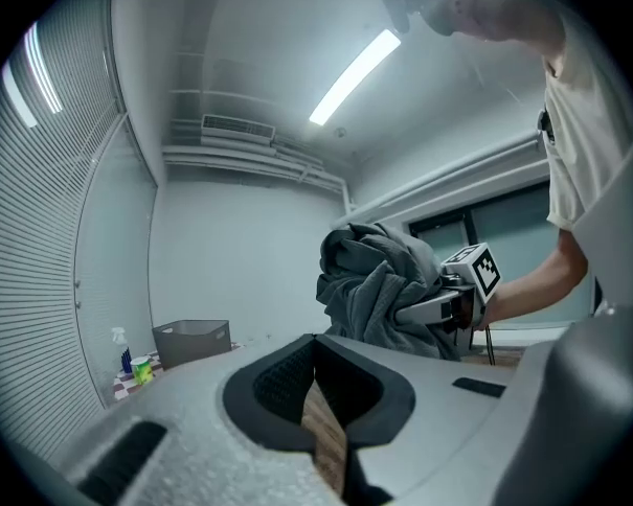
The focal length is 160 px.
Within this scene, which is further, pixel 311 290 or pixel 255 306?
pixel 311 290

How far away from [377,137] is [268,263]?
263.1 cm

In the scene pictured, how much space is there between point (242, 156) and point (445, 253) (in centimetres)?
304.4

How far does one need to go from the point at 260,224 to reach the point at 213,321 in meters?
1.76

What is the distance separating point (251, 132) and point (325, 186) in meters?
1.44

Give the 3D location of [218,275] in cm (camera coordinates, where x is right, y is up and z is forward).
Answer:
(-126.1, -28.4, 181.4)

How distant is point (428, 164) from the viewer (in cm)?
168.3

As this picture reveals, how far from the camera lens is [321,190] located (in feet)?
9.55

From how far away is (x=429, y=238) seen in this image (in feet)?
6.87

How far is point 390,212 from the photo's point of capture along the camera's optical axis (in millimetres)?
2192

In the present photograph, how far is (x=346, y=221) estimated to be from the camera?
248.2cm

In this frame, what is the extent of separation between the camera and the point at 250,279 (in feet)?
6.58

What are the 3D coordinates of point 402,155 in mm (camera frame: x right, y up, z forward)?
(1258, 1441, 1960)

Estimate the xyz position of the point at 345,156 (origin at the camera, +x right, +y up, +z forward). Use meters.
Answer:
(0.526, 1.729, 2.559)

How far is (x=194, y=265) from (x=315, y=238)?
6.018ft

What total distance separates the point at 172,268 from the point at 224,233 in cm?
81.5

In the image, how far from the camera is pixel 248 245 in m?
2.08

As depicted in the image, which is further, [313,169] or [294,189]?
[294,189]

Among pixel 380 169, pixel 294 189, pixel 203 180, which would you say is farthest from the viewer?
pixel 294 189

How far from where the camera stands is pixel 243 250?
2.03 meters

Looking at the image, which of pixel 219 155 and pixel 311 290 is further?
pixel 311 290

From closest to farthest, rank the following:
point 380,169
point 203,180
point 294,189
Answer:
point 203,180, point 380,169, point 294,189

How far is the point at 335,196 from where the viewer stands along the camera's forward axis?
3.06 m
